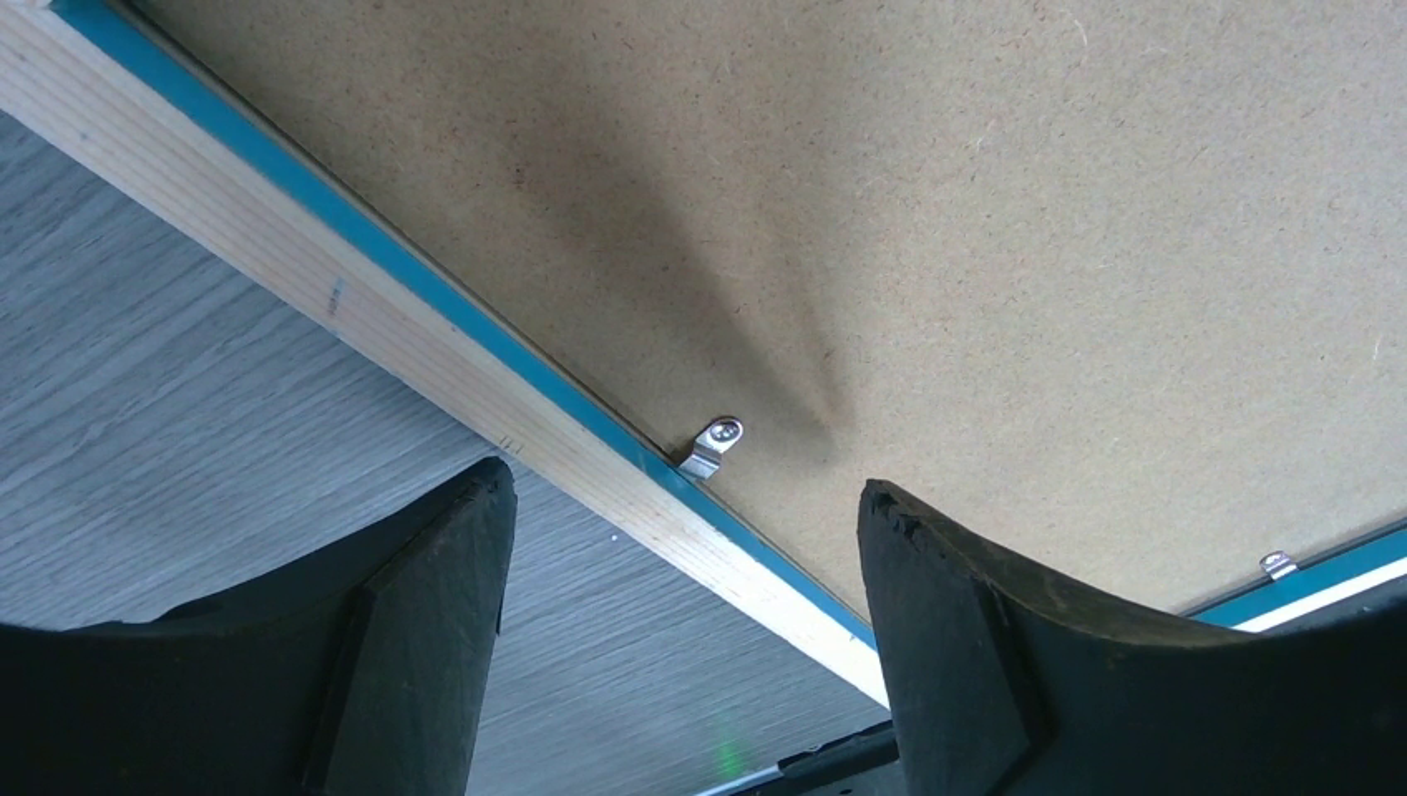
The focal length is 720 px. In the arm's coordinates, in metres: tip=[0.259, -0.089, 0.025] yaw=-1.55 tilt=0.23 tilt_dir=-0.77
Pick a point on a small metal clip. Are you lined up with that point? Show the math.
Small metal clip: pixel (1276, 564)
Where the gripper would land: (680, 451)
Gap right in the picture ~ 0.207 m
Gap up in the picture ~ -0.092 m
Picture right, in the arm's axes = (cos(yaw), sin(yaw)) = (cos(-1.55), sin(-1.55)) = (0.021, -1.000)
Picture up, in the arm's axes = (-sin(yaw), cos(yaw)) = (1.000, 0.021)
Move = gap right * picture right + gap up * picture up = 0.207 * (0.021, -1.000) + (-0.092) * (1.000, 0.021) = (-0.088, -0.209) m
New position = tip + move = (0.259, -0.089) + (-0.088, -0.209) = (0.171, -0.298) m
Distance to move = sqrt((-0.088)**2 + (-0.209)**2) = 0.227 m
Lined up (within 0.02 m)? 0.227 >= 0.02, so no
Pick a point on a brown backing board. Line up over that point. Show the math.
Brown backing board: pixel (989, 241)
Where the gripper would land: (680, 451)
Gap right in the picture ~ 0.058 m
Gap up in the picture ~ 0.048 m
Picture right, in the arm's axes = (cos(yaw), sin(yaw)) = (cos(-1.55), sin(-1.55)) = (0.021, -1.000)
Picture up, in the arm's axes = (-sin(yaw), cos(yaw)) = (1.000, 0.021)
Move = gap right * picture right + gap up * picture up = 0.058 * (0.021, -1.000) + 0.048 * (1.000, 0.021) = (0.049, -0.057) m
New position = tip + move = (0.259, -0.089) + (0.049, -0.057) = (0.308, -0.146) m
Distance to move = sqrt(0.049**2 + (-0.057)**2) = 0.075 m
Lined up already (within 0.02 m)? 0.075 >= 0.02, so no
